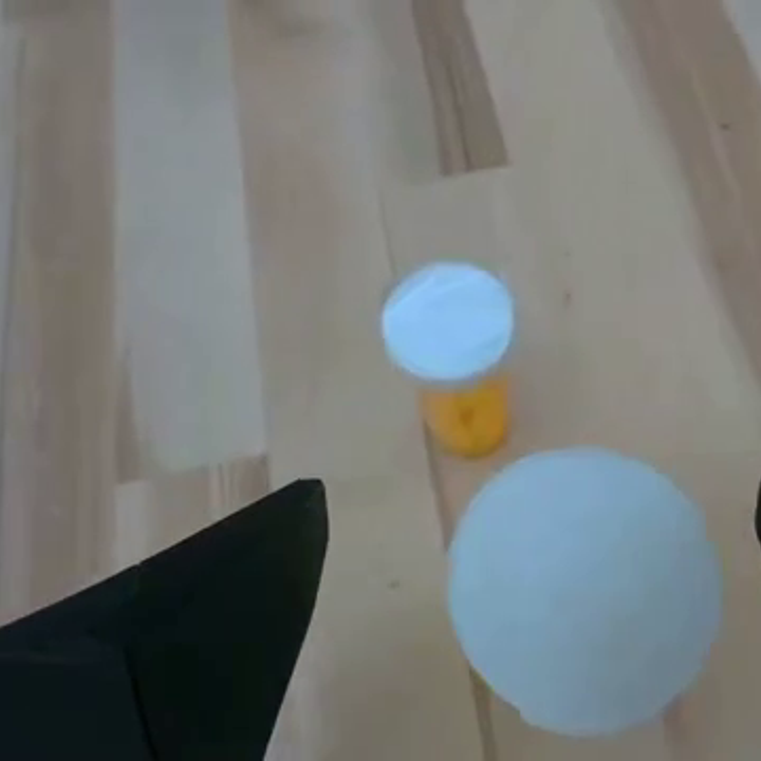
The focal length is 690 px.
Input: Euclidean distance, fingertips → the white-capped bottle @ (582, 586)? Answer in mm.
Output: The white-capped bottle @ (582, 586) is 15 mm away.
